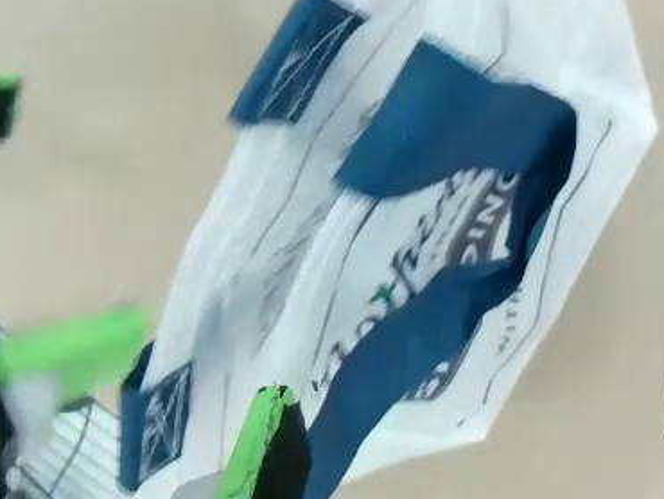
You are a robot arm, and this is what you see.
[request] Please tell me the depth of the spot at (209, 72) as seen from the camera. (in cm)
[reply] The spot at (209, 72) sits about 41.7 centimetres away.
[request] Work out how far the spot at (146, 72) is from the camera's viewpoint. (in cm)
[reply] It's 42.8 centimetres away.
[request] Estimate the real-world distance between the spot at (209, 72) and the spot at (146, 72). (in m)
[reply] That's roughly 0.049 metres.
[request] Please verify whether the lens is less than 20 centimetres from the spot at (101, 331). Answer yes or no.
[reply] yes
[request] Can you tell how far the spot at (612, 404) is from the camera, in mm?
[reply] Estimated at 411 millimetres.
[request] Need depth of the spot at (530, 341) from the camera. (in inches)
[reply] That's 16.3 inches.
